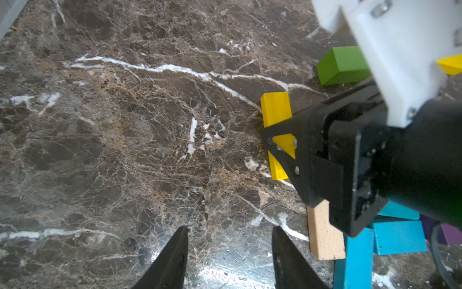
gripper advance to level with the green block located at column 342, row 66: 0.136 meters
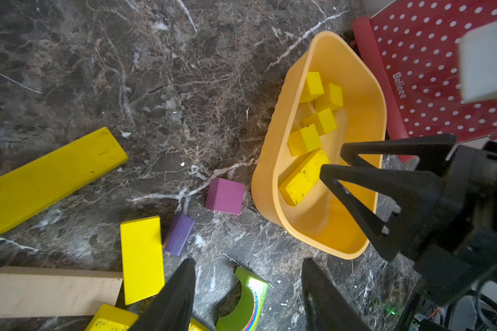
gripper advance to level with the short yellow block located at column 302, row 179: 0.152 meters
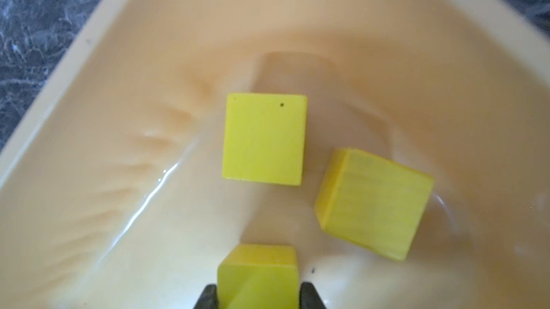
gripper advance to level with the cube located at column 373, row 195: 0.006 meters
